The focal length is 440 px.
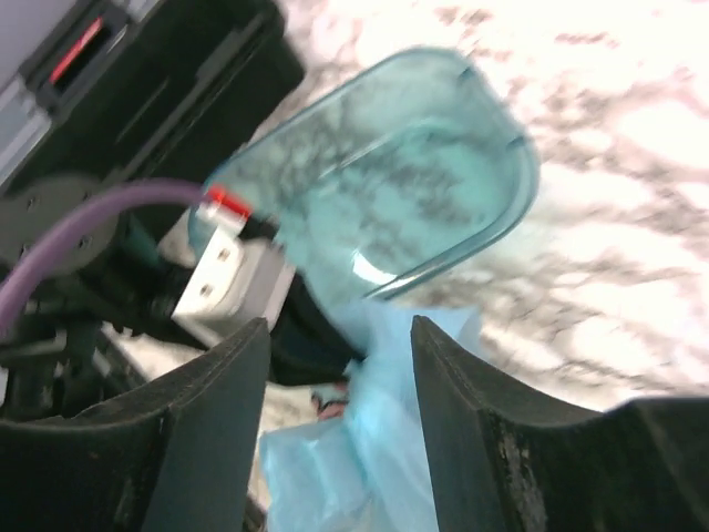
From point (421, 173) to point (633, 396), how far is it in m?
0.31

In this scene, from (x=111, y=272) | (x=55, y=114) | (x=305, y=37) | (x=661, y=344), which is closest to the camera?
(x=111, y=272)

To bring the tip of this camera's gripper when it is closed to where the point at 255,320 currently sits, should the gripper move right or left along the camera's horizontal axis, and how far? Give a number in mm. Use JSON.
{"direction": "left", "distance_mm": 26}

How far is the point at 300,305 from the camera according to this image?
0.27m

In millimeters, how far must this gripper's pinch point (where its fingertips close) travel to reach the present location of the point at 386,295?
245

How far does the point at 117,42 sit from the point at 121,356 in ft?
1.32

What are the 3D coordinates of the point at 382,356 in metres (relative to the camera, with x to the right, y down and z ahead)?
(0.017, 0.061, 0.300)

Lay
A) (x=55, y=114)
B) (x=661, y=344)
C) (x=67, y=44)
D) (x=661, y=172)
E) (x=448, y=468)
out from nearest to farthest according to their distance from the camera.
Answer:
(x=448, y=468), (x=661, y=344), (x=661, y=172), (x=55, y=114), (x=67, y=44)

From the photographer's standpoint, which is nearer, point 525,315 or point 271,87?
point 525,315

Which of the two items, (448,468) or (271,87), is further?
(271,87)

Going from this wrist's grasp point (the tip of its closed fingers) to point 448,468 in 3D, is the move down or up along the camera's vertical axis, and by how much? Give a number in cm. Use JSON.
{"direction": "down", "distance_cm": 2.3}

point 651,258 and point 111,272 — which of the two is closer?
point 111,272

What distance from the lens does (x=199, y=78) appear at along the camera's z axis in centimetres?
52.1

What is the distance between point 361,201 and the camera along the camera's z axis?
53.1cm

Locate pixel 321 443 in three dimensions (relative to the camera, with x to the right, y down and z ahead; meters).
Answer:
(-0.021, 0.103, 0.255)

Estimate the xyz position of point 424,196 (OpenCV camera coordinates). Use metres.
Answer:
(0.077, -0.082, 0.500)

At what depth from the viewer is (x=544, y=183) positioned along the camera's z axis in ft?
1.48

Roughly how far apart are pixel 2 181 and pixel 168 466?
0.55 meters

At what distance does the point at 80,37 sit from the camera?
1.654 feet

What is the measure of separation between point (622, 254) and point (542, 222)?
0.08 meters

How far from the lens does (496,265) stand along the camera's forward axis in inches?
17.54

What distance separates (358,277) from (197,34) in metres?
0.33

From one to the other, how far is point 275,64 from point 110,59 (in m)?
0.20

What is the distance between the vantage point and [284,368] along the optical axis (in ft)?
0.99

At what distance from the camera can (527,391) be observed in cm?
8.2

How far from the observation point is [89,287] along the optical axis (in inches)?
8.66

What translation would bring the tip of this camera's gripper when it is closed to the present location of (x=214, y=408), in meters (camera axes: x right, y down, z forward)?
(-0.024, 0.009, -0.059)
